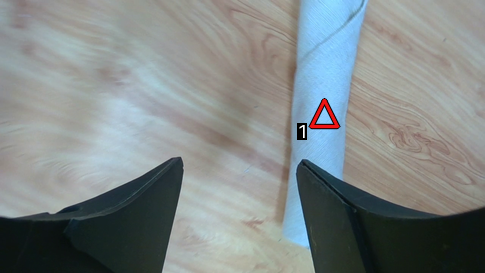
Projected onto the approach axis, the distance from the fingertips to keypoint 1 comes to 0.077m.
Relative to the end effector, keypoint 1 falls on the right.
